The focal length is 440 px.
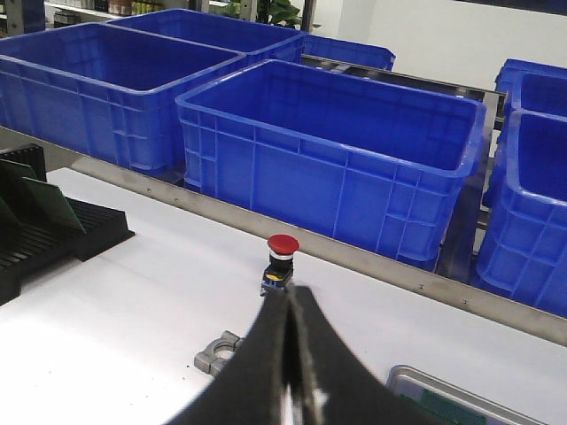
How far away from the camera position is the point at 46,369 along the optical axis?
0.400 m

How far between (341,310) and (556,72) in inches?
55.53

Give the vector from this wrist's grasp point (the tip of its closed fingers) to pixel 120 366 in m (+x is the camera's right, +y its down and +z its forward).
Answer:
(-0.154, 0.123, 0.299)

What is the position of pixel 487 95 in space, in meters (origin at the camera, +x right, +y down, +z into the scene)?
(0.621, -0.322, 1.321)

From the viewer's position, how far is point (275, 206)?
2.167ft

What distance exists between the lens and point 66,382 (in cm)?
39.1

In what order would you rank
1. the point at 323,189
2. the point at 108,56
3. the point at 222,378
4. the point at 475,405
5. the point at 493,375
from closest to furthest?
1. the point at 222,378
2. the point at 475,405
3. the point at 493,375
4. the point at 323,189
5. the point at 108,56

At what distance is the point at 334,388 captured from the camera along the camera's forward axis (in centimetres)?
7.0

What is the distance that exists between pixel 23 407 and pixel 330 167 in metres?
0.416

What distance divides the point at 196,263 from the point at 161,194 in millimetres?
197

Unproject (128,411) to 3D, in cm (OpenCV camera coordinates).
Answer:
(-13.0, 17.7, 37.3)

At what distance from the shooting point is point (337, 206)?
60.9 centimetres

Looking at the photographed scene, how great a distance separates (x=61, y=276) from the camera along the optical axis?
1.714 feet

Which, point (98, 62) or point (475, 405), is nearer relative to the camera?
point (475, 405)

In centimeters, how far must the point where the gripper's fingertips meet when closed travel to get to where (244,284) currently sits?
45.2

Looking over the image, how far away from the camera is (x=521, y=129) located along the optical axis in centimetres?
74.1

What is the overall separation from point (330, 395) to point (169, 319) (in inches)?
17.58

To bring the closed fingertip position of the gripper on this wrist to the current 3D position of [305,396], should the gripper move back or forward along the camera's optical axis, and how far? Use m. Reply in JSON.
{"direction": "back", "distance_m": 0.043}

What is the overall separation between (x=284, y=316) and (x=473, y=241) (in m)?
0.631

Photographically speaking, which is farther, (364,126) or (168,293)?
(364,126)

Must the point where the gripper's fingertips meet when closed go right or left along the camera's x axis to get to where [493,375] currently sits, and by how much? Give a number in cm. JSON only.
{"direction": "right", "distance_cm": 22.7}

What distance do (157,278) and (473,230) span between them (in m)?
0.477

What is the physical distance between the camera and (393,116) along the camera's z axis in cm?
82.3

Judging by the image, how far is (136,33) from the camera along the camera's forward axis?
39.11 inches

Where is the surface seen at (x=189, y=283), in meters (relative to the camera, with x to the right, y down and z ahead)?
(-0.114, 0.101, 0.545)

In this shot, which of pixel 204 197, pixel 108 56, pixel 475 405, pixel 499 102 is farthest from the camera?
pixel 499 102
